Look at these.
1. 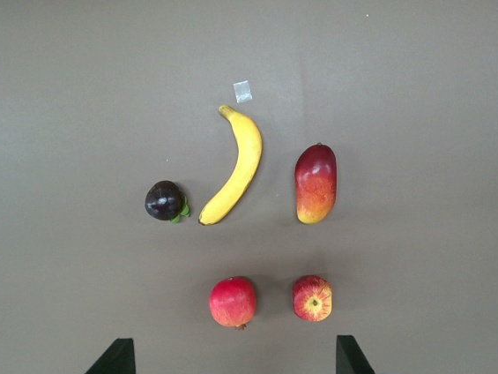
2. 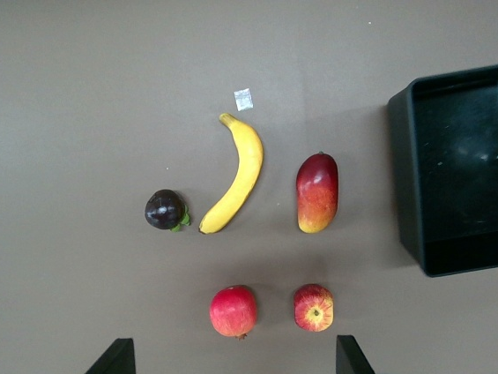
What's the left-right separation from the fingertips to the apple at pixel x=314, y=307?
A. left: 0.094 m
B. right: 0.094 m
B. right: 0.094 m
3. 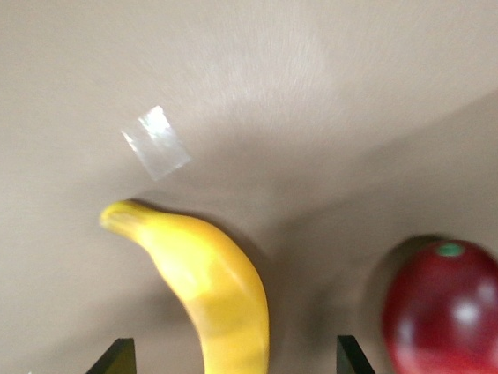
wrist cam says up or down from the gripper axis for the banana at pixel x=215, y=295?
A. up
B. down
A. up
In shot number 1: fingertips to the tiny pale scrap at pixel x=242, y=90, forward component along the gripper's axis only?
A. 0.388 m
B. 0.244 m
A. 0.388 m
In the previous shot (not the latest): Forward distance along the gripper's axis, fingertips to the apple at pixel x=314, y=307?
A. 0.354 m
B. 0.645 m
A. 0.354 m
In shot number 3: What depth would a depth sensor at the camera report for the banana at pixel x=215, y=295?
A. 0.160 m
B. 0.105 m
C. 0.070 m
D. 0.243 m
A. 0.160 m
